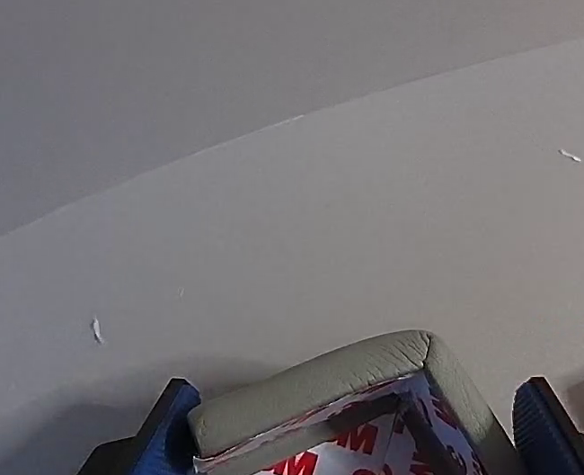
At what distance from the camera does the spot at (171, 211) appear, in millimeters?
Roughly 169 mm.
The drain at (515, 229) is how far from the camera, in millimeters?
I don't see the drain anywhere in the frame.
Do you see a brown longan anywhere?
Nope.
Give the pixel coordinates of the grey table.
(448, 248)
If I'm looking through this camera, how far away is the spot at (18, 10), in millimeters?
Roughly 109 mm.
